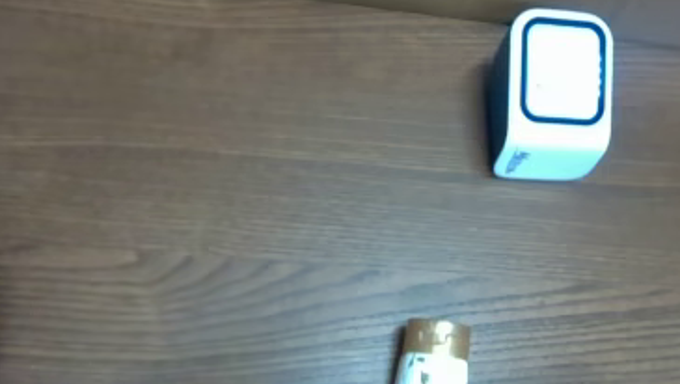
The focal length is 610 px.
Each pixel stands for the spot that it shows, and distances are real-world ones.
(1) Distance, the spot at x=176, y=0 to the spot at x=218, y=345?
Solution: 31.1 cm
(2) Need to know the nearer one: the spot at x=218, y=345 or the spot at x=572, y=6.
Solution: the spot at x=218, y=345
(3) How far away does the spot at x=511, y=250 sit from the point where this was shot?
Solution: 50.2 cm
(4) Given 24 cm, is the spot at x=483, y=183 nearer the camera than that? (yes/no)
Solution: no
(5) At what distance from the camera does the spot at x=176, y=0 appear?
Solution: 56.6 cm
